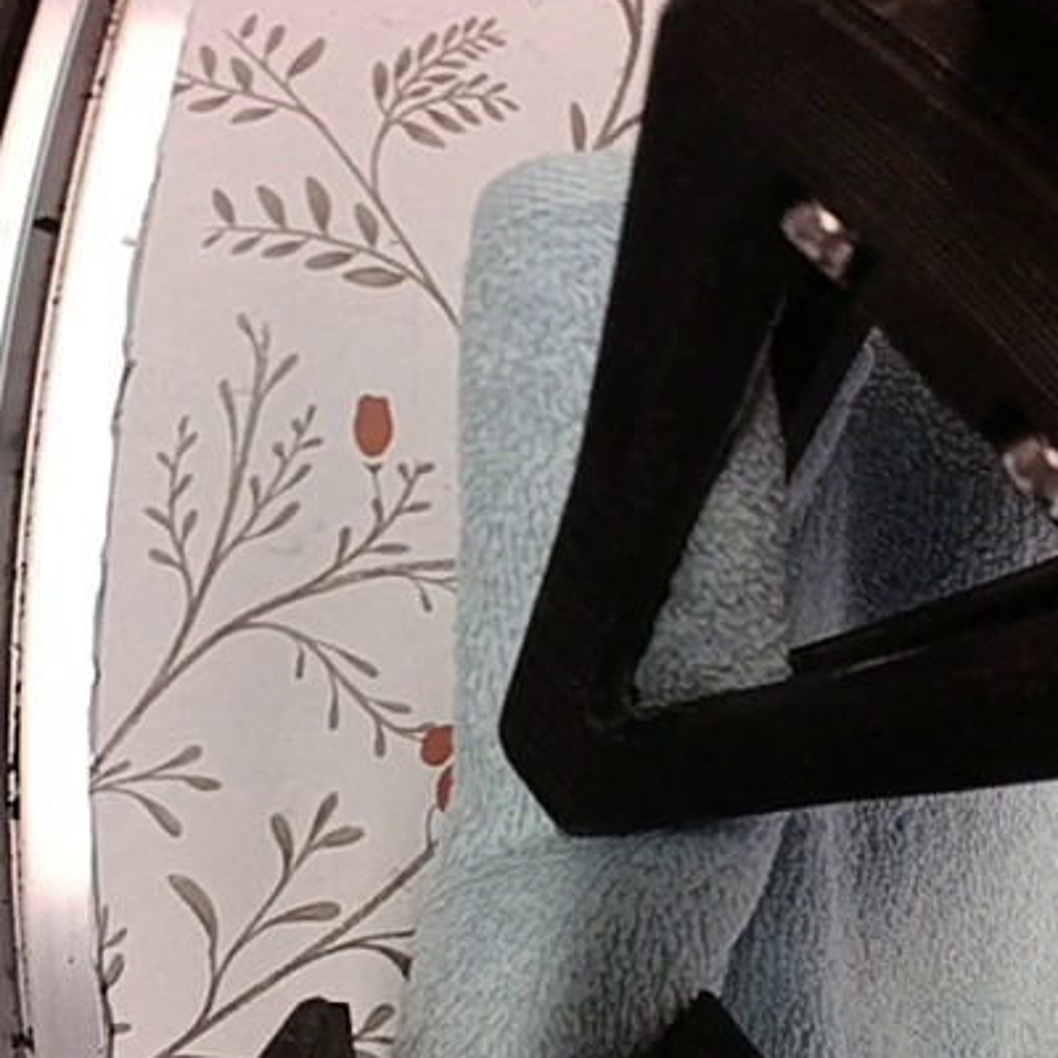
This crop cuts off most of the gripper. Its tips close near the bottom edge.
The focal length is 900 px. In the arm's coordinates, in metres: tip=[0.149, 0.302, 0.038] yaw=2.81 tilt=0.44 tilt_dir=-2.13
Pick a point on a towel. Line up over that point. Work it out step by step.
Towel: pixel (540, 950)
Spot straight below the gripper: (503, 1032)
Gap right in the image ≈ 0.003 m
Gap up in the image ≈ 0.015 m
Image right, in the arm's axes = (cos(yaw), sin(yaw)) = (cos(2.81), sin(2.81)) = (-0.946, 0.326)
Image up, in the arm's axes = (-sin(yaw), cos(yaw)) = (-0.326, -0.946)
Move = gap right * image right + gap up * image up = 0.003 * (-0.946, 0.326) + 0.015 * (-0.326, -0.946) = (-0.008, -0.013) m
New position = tip + move = (0.149, 0.302) + (-0.008, -0.013) = (0.141, 0.289) m
Length of the move = sqrt((-0.008)^2 + (-0.013)^2) = 0.015 m
Already lined up (within 0.02 m)? 0.015 < 0.02, so yes
